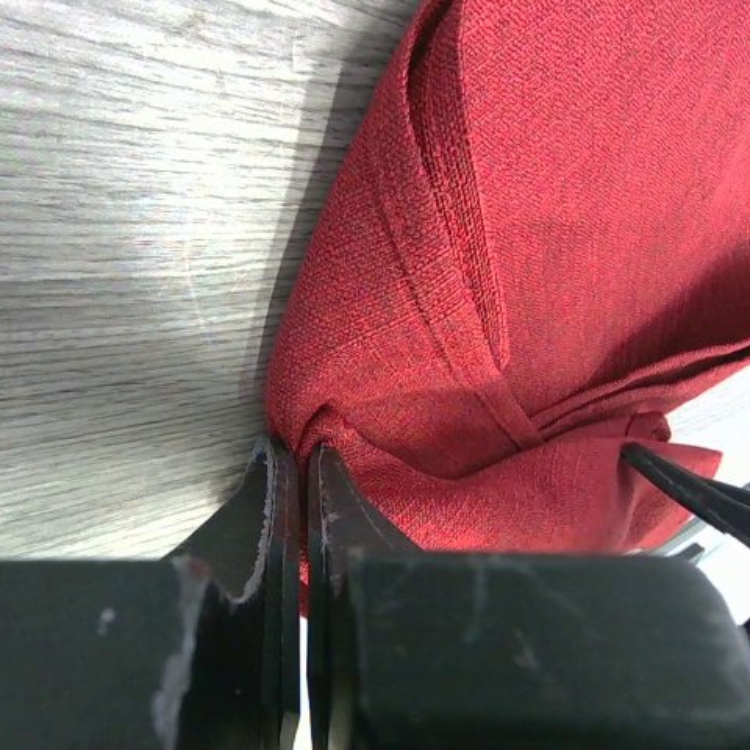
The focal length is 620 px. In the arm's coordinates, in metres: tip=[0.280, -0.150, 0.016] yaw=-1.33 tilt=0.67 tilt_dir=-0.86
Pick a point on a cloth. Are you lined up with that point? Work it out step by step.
Cloth: pixel (550, 250)
Spot straight below the gripper: (284, 439)
Error right in the image ≈ 0.094 m
Error up in the image ≈ 0.029 m
Image right, in the arm's axes = (cos(yaw), sin(yaw)) = (cos(-1.33), sin(-1.33)) = (0.238, -0.971)
Image up, in the arm's axes = (-sin(yaw), cos(yaw)) = (0.971, 0.238)
Move = error right * image right + error up * image up = 0.094 * (0.238, -0.971) + 0.029 * (0.971, 0.238) = (0.051, -0.084) m
Target = tip + move = (0.280, -0.150) + (0.051, -0.084) = (0.331, -0.234) m
Length of the move = sqrt(0.051^2 + (-0.084)^2) = 0.098 m
Lined up (within 0.02 m)? 0.098 >= 0.02, so no
